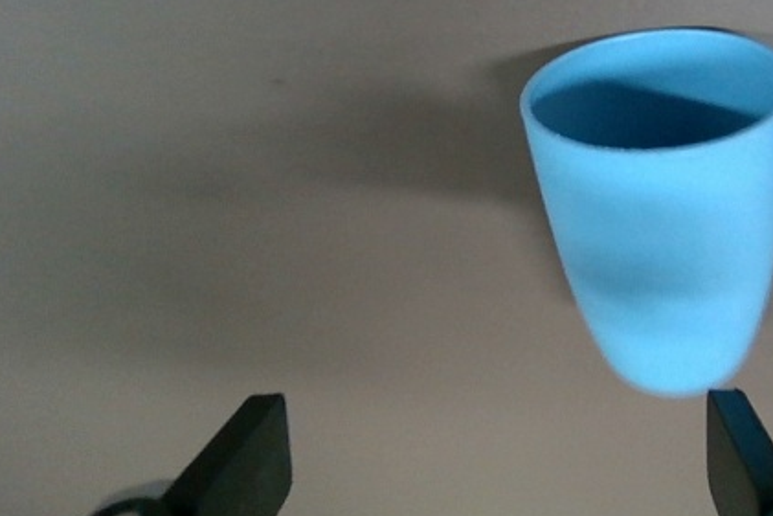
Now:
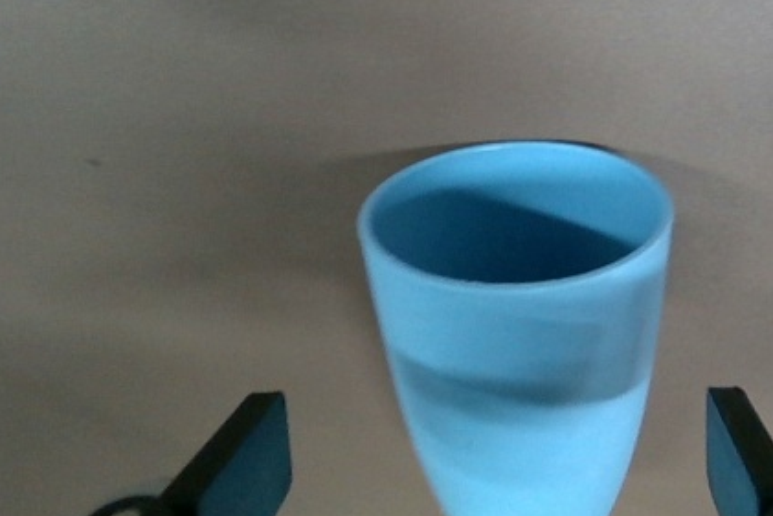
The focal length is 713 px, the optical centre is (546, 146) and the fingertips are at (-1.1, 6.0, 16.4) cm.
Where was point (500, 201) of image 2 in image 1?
[640, 87]
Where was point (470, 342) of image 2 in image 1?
[618, 199]
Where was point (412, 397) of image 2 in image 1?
[572, 258]
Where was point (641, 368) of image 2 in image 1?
out of view
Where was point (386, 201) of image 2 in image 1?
[543, 91]
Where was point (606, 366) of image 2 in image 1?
[740, 223]
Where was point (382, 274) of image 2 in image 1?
[542, 147]
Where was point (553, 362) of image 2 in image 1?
[691, 218]
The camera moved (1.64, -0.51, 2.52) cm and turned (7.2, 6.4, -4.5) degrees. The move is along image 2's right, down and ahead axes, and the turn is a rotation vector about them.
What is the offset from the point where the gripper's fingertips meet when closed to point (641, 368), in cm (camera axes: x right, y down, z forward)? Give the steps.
Match in image 1: out of view, so can't triangulate
Estimated depth ~ 19.1 cm
Right of the camera = (x - centre x) * depth / focal length = (641 - 546) * 19.1 / 713 = 2.5 cm
Down from the camera = (y - centre y) * depth / focal length = (368 - 146) * 19.1 / 713 = 5.9 cm
Offset = (right, down, depth) - fingertips = (2.5, 5.9, 19.1) - (-1.1, 6.0, 16.4) = (3.6, -0.1, 2.7) cm
Between the fingers? no
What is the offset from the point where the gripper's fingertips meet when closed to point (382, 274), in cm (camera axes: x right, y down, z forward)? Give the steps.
Match in image 1: (542, 147)
Lens distortion: small
Corrected for the turn = (542, 147) rotated by (-7.2, -6.4, 4.5) degrees = (458, 234)
Disparity in x = 458 - 382 = 76 px
Pixels from centre = 458 - 546 = -88 px
Depth = (focal length * move right - pixels from centre * move ahead) / disparity = (713 * 1.64 - (-88) * 2.52) / 76 = (1169.32 - (-221.76)) / 76 = 1391.08 / 76 = 18.3 cm
Right of the camera = (x - centre x) * depth / focal length = (382 - 546) * 18.3 / 713 = -4.2 cm
Down from the camera = (y - centre y) * depth / focal length = (274 - 146) * 18.3 / 713 = 3.3 cm
Offset = (right, down, depth) - fingertips = (-4.2, 3.3, 18.3) - (-1.1, 6.0, 16.4) = (-3.1, -2.7, 1.9) cm
Between the fingers? no
